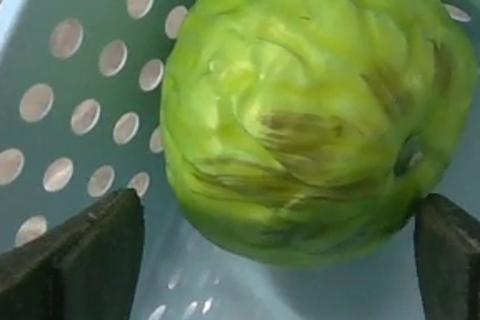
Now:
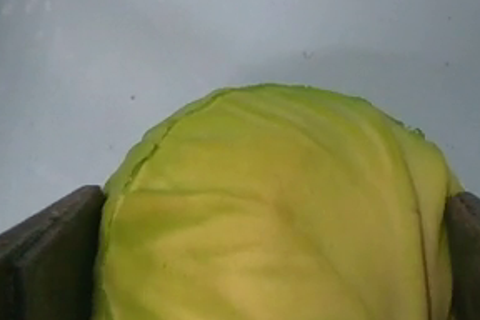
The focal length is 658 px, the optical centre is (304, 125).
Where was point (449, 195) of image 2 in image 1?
on the gripper
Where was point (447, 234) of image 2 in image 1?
on the gripper
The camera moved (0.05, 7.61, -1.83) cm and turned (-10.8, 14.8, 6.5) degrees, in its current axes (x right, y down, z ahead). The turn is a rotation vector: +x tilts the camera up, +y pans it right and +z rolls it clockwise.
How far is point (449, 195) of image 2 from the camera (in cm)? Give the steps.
Match in image 1: it moves with the camera, so can't triangulate
Estimated depth ≈ 13.7 cm
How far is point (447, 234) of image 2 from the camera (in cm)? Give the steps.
Match in image 1: it moves with the camera, so can't triangulate
Estimated depth ≈ 13.9 cm
